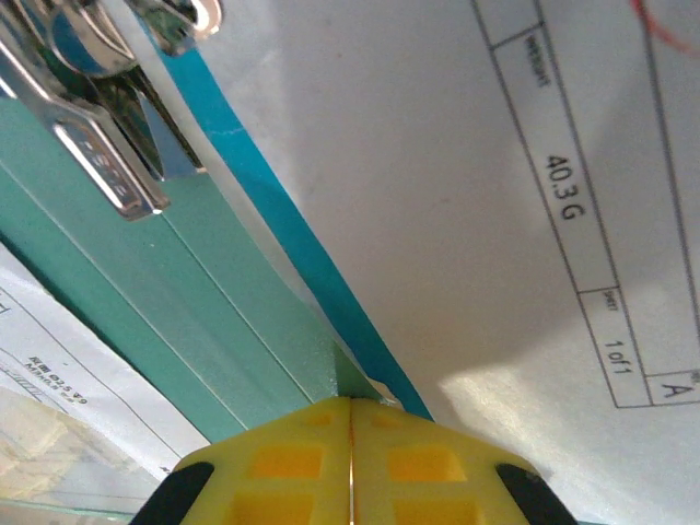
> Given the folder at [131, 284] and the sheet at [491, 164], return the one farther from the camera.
The folder.
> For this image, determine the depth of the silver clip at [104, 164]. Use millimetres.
55 millimetres.
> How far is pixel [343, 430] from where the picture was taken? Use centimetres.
7.3 centimetres.
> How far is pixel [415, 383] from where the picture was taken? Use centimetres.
7.6 centimetres.
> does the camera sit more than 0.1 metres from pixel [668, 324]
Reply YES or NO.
NO.
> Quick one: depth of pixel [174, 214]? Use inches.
2.7 inches.
